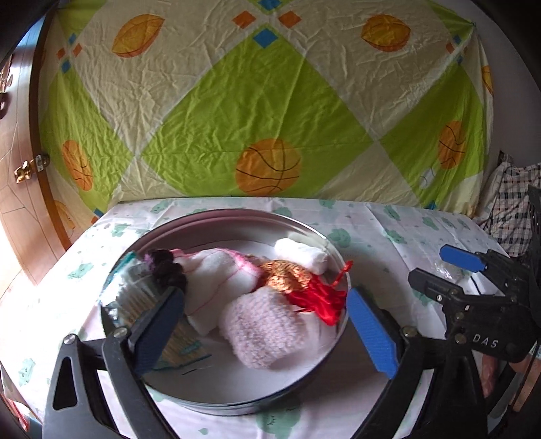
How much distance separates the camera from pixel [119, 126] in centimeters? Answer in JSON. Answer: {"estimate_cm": 35.2}
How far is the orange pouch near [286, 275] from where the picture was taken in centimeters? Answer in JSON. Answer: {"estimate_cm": 21.4}
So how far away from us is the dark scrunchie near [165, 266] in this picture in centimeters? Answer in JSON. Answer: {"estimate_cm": 17.7}
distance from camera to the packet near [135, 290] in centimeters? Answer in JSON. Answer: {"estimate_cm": 14.9}
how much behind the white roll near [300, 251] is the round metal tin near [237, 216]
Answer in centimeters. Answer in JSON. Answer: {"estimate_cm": 5.8}
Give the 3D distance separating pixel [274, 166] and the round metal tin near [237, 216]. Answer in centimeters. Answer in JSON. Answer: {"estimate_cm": 18.1}
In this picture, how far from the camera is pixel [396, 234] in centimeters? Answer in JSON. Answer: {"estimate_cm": 36.9}
